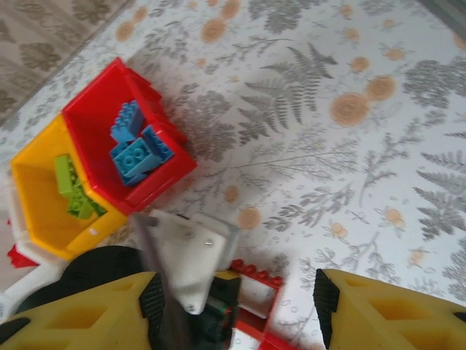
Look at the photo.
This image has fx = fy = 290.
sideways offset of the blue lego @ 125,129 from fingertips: 6.0in to the left.
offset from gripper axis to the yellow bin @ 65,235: 9.9in to the left / 7.3in down.
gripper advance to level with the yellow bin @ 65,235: 10.8in.
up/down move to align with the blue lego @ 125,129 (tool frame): 1.6in down.
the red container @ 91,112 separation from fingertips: 16.3in.
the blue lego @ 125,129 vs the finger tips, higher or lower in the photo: Higher.
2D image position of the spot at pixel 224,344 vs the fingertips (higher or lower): Lower.
